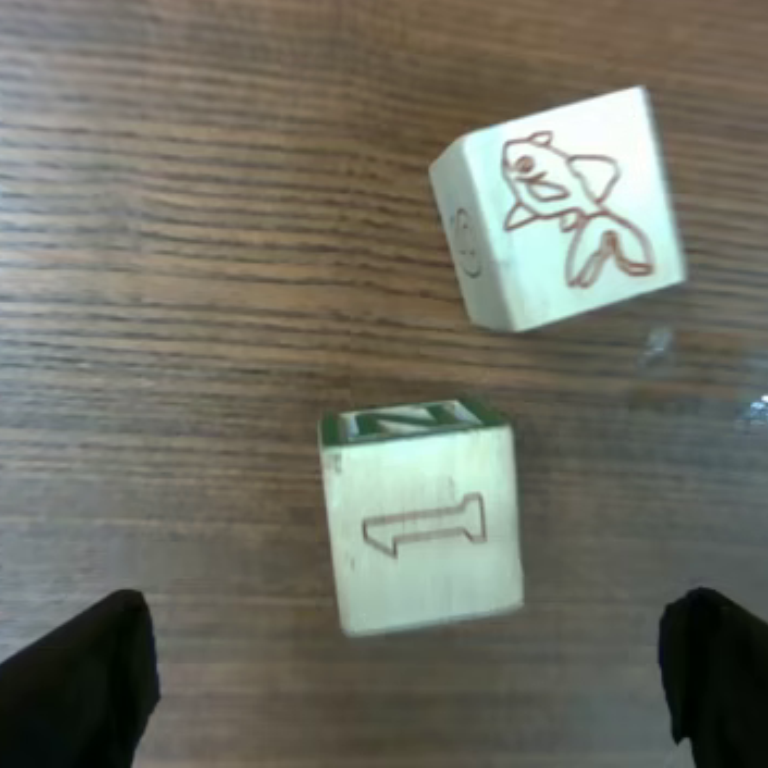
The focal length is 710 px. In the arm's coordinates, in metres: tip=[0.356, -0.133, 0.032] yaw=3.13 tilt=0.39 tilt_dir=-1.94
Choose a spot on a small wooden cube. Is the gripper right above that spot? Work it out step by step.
Small wooden cube: at (416, 460)
Spot straight below the gripper: (402, 587)
Offset right in the picture ~ 0.003 m
Offset up in the picture ~ 0.021 m
Picture right, in the arm's axes = (cos(yaw), sin(yaw)) = (cos(3.13), sin(3.13)) = (-1.000, 0.012)
Picture up, in the arm's axes = (-sin(yaw), cos(yaw)) = (-0.012, -1.000)
Move = offset right * picture right + offset up * picture up = 0.003 * (-1.000, 0.012) + 0.021 * (-0.012, -1.000) = (-0.003, -0.021) m
Goal = tip + move = (0.356, -0.133) + (-0.003, -0.021) = (0.353, -0.154) m
Distance to move = sqrt((-0.003)**2 + (-0.021)**2) = 0.021 m
Lined up (within 0.02 m)? 0.021 >= 0.02, so no
